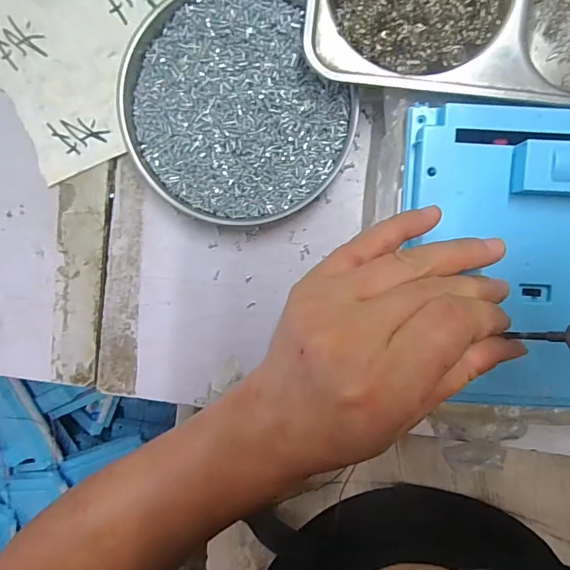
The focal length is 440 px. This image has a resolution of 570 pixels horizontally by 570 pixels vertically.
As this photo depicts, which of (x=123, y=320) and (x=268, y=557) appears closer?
(x=123, y=320)

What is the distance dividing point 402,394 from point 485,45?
194 mm

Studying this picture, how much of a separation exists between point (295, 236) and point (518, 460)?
27.4cm

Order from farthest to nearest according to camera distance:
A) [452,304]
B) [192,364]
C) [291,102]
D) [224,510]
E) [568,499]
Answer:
1. [568,499]
2. [192,364]
3. [291,102]
4. [224,510]
5. [452,304]

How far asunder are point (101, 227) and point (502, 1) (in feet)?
0.889

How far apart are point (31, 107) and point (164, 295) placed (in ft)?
0.466

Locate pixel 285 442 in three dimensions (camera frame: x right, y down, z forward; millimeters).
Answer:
(1, 68, 194)

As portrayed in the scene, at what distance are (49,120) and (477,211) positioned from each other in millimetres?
263

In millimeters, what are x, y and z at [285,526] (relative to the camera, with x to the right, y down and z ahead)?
(1, 202, 377)

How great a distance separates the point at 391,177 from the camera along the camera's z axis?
9.57 inches

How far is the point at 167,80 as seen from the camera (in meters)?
0.274

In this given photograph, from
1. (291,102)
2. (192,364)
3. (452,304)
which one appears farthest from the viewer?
(192,364)

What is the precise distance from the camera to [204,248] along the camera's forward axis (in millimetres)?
296

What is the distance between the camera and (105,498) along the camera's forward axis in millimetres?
248

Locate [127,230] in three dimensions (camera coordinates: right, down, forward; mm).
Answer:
(-103, -37, 302)

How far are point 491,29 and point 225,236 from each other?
19.4cm

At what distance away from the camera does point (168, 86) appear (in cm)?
27.5

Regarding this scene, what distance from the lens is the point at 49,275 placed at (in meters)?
0.305

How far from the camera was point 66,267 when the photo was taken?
0.304 meters

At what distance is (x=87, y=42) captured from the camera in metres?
0.281

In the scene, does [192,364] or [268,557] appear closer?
[192,364]

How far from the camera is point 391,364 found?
0.509ft

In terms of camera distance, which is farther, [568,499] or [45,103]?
[568,499]
